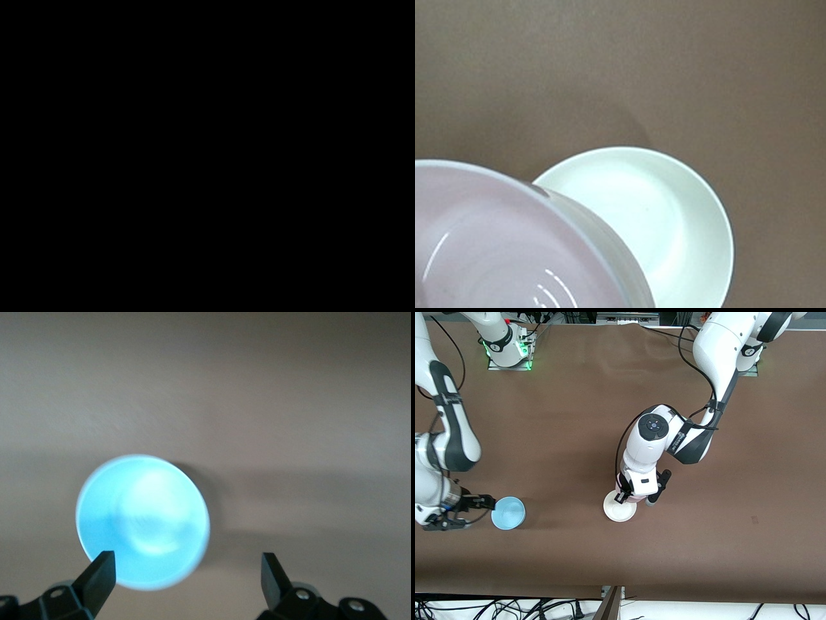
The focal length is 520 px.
**Need depth of the surface at (599, 198) from the camera. (Unit: cm) Answer in JSON.**
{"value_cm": 28}

**In terms of depth, which comes first from the camera: the surface at (608, 246) or the white bowl seen at (670, 235)? Answer in JSON.**
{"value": "surface at (608, 246)"}

**Let me know the depth of the surface at (644, 125). (Unit: cm) Answer in JSON.**
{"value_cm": 30}

**What's the camera depth reading for the surface at (780, 26)? (Unit: cm) Answer in JSON.**
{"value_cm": 30}

**How far does the surface at (710, 40) lie from the point of view of this shot? (Unit: cm) Answer in JSON.**
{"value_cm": 30}

**What depth would a depth sensor at the camera report for the surface at (780, 104)? (Unit: cm) Answer in JSON.**
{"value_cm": 31}

**So is the surface at (666, 275) further from the camera than 43 centimetres, would you say? Answer in JSON.**
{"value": false}

